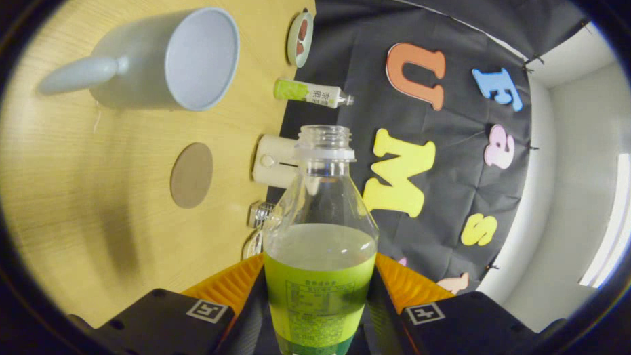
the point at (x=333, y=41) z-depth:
69.6 cm
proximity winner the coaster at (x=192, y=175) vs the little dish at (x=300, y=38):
the coaster
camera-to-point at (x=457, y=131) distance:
79.2 cm
